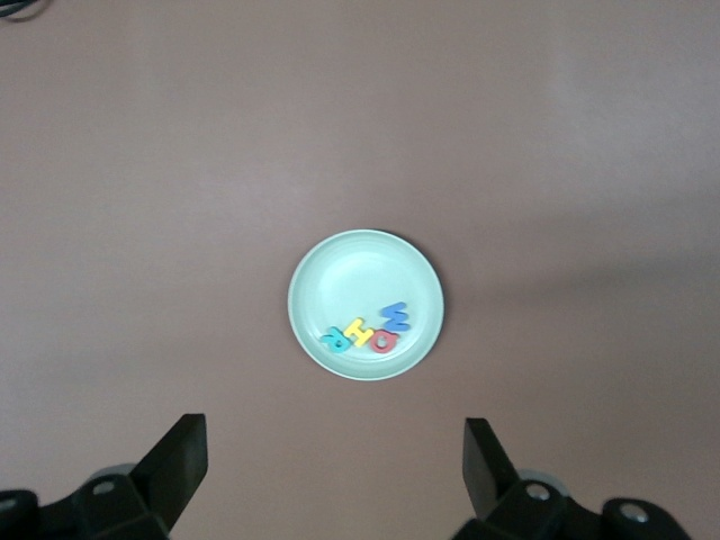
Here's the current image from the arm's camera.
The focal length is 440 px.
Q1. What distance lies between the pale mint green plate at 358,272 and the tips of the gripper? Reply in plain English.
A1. 41.8 cm away.

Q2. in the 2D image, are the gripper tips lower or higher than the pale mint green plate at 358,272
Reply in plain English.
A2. The gripper tips are lower in the 2D image.

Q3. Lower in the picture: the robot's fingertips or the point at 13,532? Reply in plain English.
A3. In the picture, the point at 13,532 appears lower than the robot's fingertips.

